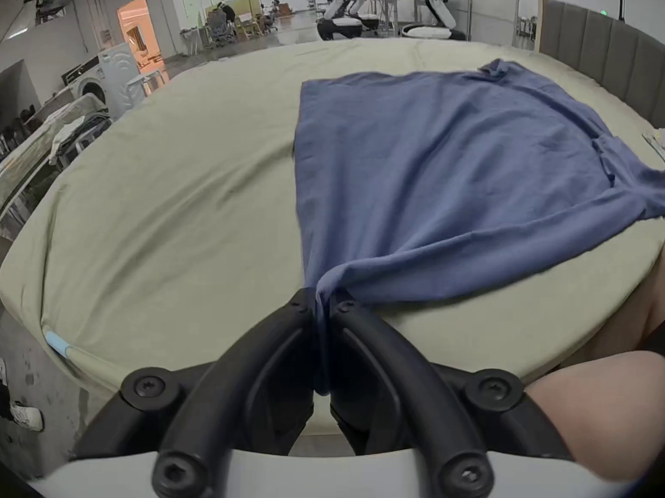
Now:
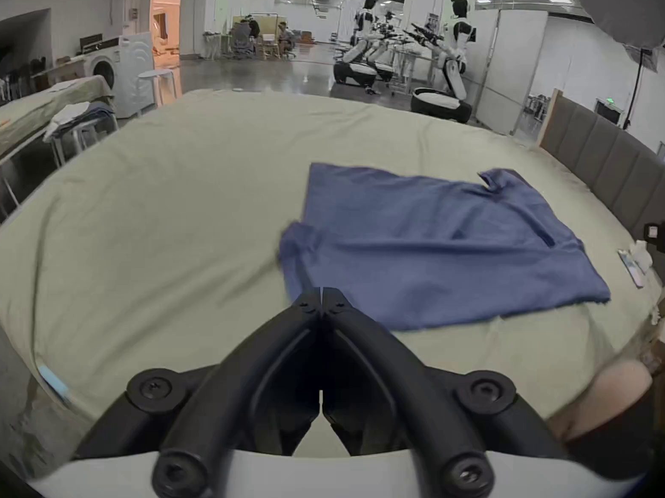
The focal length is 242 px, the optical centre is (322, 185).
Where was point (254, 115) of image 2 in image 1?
[241, 69]
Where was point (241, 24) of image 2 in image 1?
[215, 12]
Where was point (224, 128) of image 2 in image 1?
[213, 85]
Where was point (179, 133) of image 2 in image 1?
[171, 101]
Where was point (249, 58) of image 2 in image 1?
[231, 42]
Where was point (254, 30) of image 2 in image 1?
[229, 14]
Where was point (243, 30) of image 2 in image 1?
[218, 18]
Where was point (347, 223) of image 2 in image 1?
[346, 112]
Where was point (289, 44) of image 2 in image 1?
[268, 19]
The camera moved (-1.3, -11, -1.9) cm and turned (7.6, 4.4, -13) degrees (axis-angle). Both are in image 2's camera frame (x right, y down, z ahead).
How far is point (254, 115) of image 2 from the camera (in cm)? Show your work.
Same point in image 1: (241, 69)
Lens distortion: too large to triangulate
Depth by eye ≈ 74.9 cm
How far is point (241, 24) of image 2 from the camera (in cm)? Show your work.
Same point in image 1: (215, 12)
Lens distortion: too large to triangulate
Depth by eye ≈ 543.7 cm
